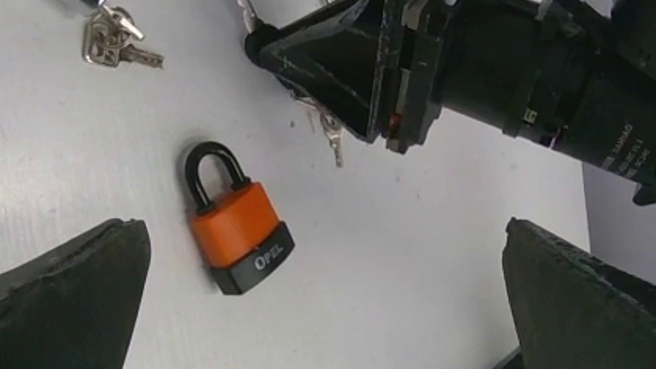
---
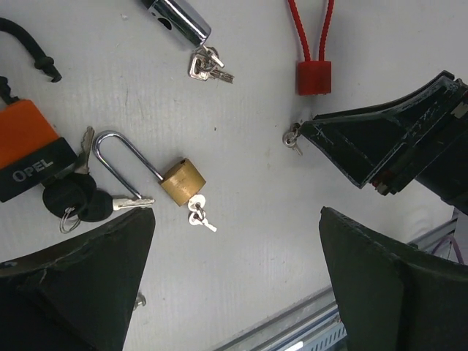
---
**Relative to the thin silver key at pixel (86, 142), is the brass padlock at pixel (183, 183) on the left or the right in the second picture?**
right

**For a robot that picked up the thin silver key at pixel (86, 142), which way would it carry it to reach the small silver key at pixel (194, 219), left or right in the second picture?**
right

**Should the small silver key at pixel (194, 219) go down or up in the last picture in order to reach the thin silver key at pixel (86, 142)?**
up

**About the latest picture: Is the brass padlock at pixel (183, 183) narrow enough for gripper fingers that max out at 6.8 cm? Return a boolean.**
true

